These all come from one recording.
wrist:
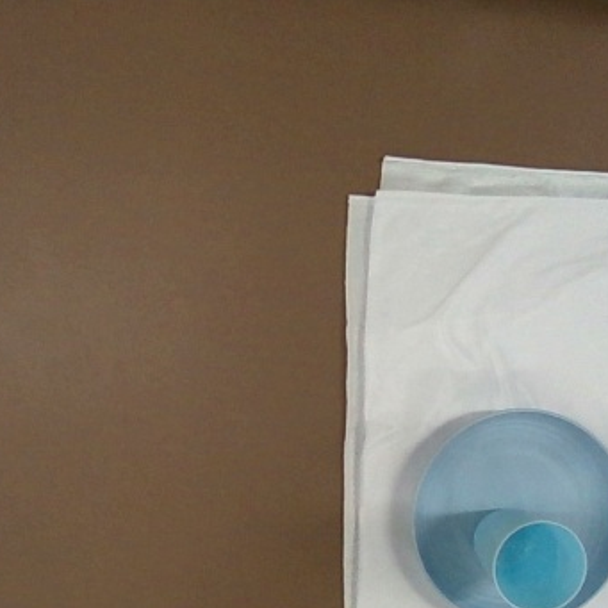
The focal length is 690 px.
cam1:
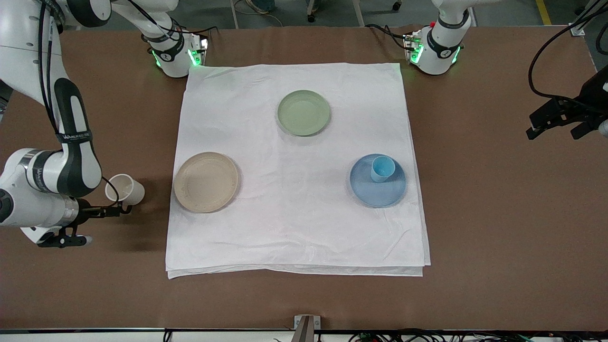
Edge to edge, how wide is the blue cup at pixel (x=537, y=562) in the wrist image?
9 cm
